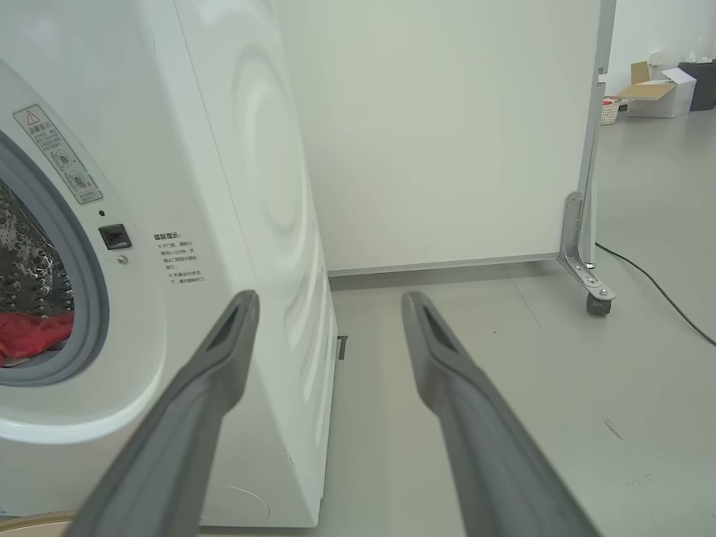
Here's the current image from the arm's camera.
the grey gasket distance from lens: 324 mm
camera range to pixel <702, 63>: 2868 mm
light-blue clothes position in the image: light-blue clothes not found
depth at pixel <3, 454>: 404 mm
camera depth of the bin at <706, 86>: 2885 mm
